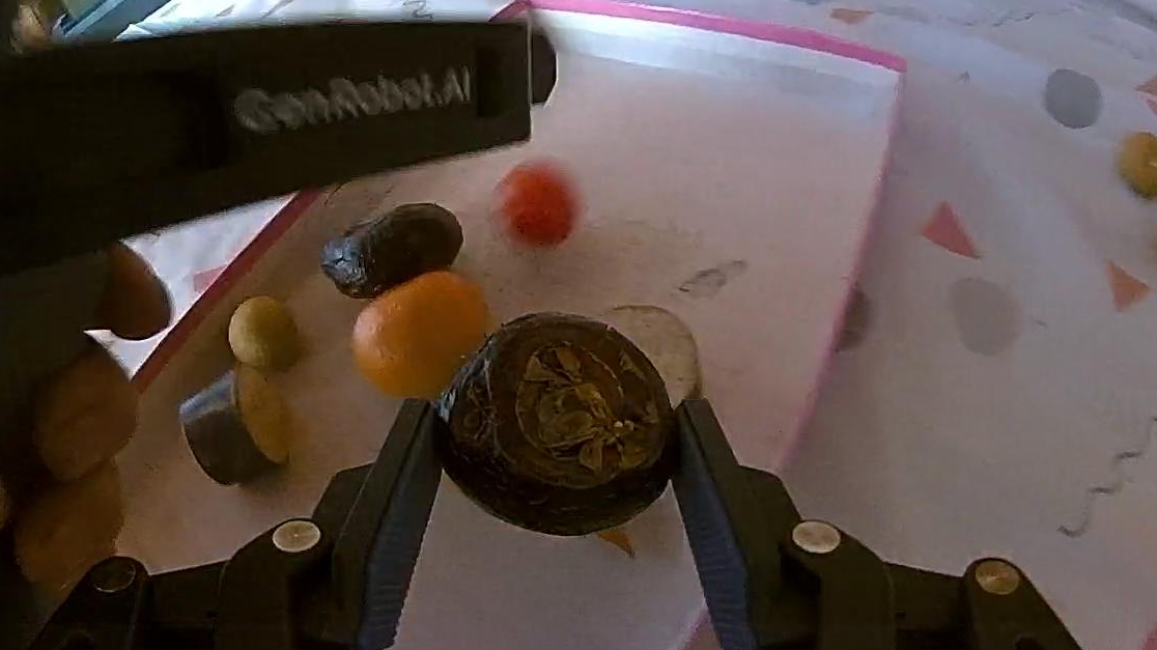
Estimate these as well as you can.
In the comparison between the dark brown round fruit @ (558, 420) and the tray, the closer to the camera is the dark brown round fruit.
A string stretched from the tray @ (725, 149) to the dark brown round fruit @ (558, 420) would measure 16.2 cm.
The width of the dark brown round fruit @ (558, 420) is 4.2 cm.
